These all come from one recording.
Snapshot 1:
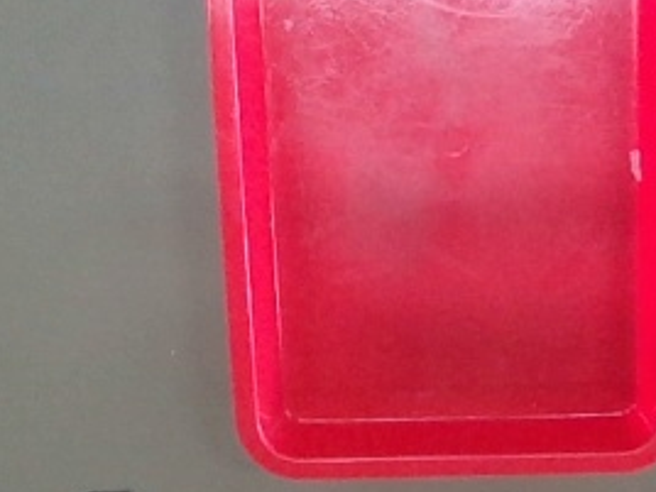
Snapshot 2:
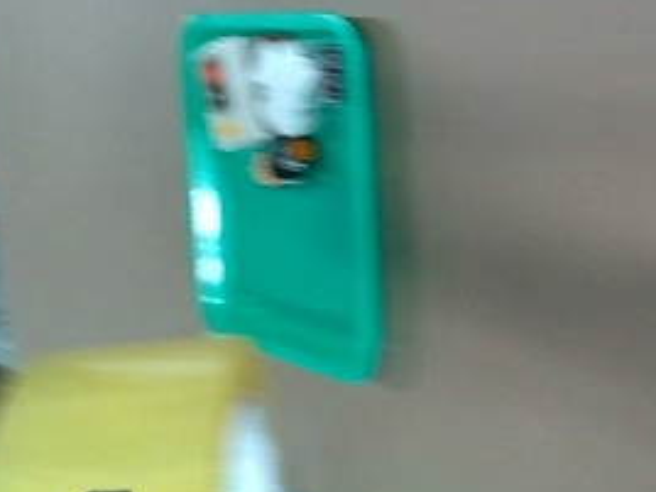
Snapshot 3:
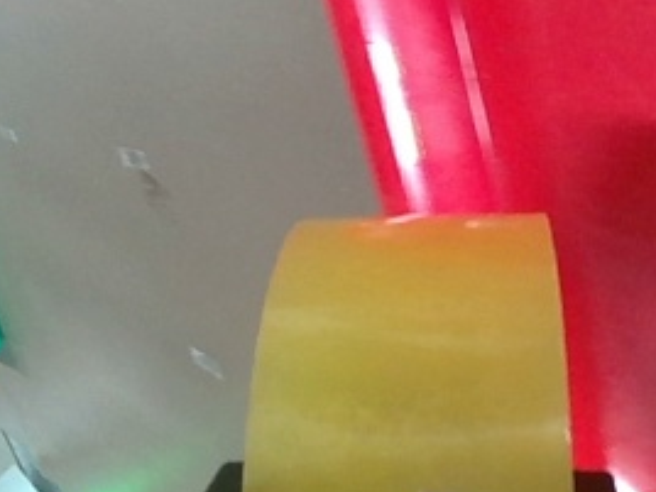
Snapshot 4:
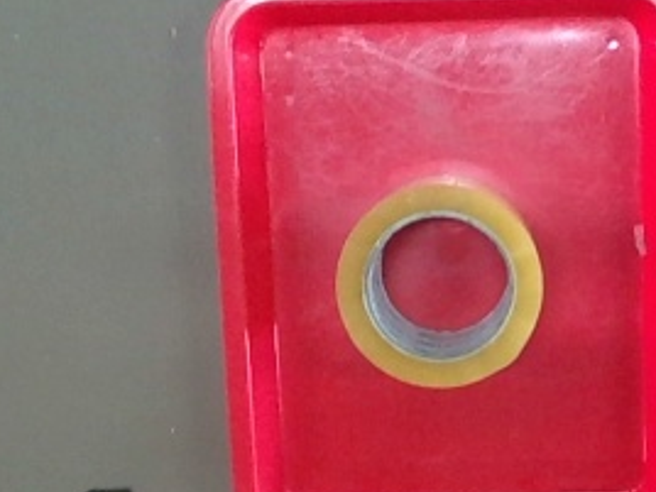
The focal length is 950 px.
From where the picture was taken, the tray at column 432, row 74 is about 21.3 in away.
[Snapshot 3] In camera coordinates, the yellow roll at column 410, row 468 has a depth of 5.5 in.
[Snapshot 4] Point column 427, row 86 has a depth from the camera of 21.3 in.
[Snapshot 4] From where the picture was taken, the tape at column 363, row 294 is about 20.4 in away.
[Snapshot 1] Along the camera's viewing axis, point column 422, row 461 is 22.4 in out.
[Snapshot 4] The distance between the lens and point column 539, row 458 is 22.3 in.
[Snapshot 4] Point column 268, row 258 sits 22.5 in from the camera.
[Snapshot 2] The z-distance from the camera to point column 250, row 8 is 36.9 in.
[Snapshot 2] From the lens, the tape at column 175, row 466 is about 8.3 in away.
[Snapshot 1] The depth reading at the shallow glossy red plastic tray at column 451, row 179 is 21.9 in.
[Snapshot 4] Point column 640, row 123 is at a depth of 20.5 in.
